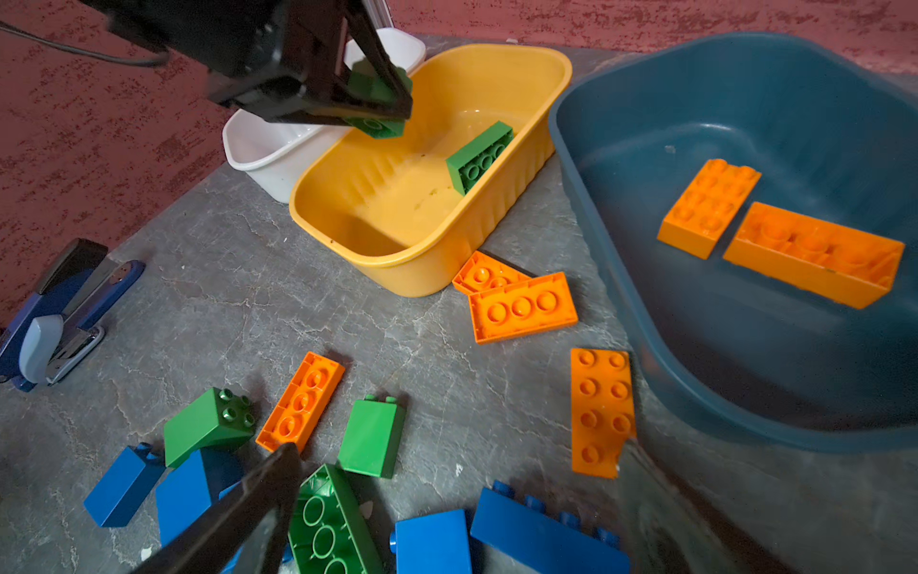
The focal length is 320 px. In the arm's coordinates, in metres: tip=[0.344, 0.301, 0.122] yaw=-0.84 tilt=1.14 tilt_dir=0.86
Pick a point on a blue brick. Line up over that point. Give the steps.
Blue brick: at (113, 503)
Spot straight below the gripper: (495, 493)
Offset right in the image ≈ -0.268 m
Offset up in the image ≈ 0.005 m, ignoring height (the point only appears below the landing spot because of the viewpoint)
Image right, in the arm's axes = (cos(yaw), sin(yaw)) = (cos(-0.84), sin(-0.84)) = (0.667, -0.745)
Image up, in the arm's axes = (-sin(yaw), cos(yaw)) = (0.745, 0.667)
Move = offset right · image right + offset up · image up = -0.268 · (0.667, -0.745) + 0.005 · (0.745, 0.667) = (-0.175, 0.203) m
New position = tip + move = (0.344, 0.301) + (-0.175, 0.203) = (0.169, 0.504) m
Length of the move = √((-0.175)² + 0.203²) = 0.268 m
Lined up to begin with (within 0.02 m)? 0.268 ≥ 0.02, so no
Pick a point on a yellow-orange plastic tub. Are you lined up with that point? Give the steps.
Yellow-orange plastic tub: at (377, 202)
Spot straight below the gripper: (495, 493)
Offset right in the image ≈ -0.104 m
Offset up in the image ≈ 0.248 m
Image right, in the arm's axes = (cos(yaw), sin(yaw)) = (cos(-0.84), sin(-0.84)) = (0.667, -0.745)
Image up, in the arm's axes = (-sin(yaw), cos(yaw)) = (0.745, 0.667)
Move = offset right · image right + offset up · image up = -0.104 · (0.667, -0.745) + 0.248 · (0.745, 0.667) = (0.115, 0.243) m
New position = tip + move = (0.344, 0.301) + (0.115, 0.243) = (0.459, 0.544) m
Length of the move = √(0.115² + 0.243²) = 0.269 m
Lined up (within 0.02 m)? 0.269 ≥ 0.02, so no
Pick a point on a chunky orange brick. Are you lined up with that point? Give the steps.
Chunky orange brick: at (696, 222)
Spot straight below the gripper: (495, 493)
Offset right in the image ≈ 0.141 m
Offset up in the image ≈ 0.134 m
Image right, in the arm's axes = (cos(yaw), sin(yaw)) = (cos(-0.84), sin(-0.84)) = (0.667, -0.745)
Image up, in the arm's axes = (-sin(yaw), cos(yaw)) = (0.745, 0.667)
Move = offset right · image right + offset up · image up = 0.141 · (0.667, -0.745) + 0.134 · (0.745, 0.667) = (0.194, -0.016) m
New position = tip + move = (0.344, 0.301) + (0.194, -0.016) = (0.538, 0.285) m
Length of the move = √(0.194² + (-0.016)²) = 0.195 m
Lined up (within 0.02 m)? 0.195 ≥ 0.02, so no
